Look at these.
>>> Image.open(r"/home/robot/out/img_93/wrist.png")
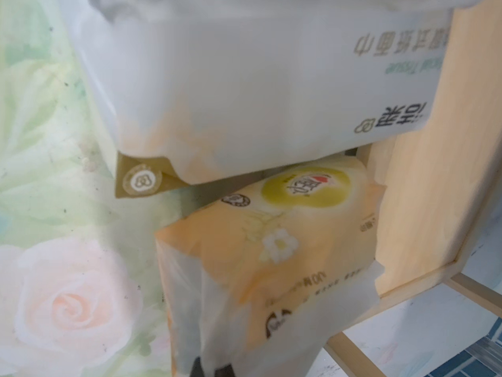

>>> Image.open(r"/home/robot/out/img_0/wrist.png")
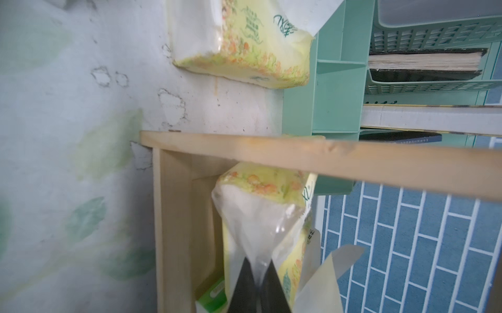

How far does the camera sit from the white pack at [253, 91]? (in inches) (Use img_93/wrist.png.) Maybe 3.2 inches.
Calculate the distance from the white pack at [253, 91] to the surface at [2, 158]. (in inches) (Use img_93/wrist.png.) Roughly 3.9 inches in a straight line.
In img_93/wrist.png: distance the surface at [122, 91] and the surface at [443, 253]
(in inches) Somewhere around 12.1 inches.
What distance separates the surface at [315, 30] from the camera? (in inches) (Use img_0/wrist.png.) 6.4 inches, roughly.
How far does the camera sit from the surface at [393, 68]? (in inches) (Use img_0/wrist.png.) The depth is 11.9 inches.
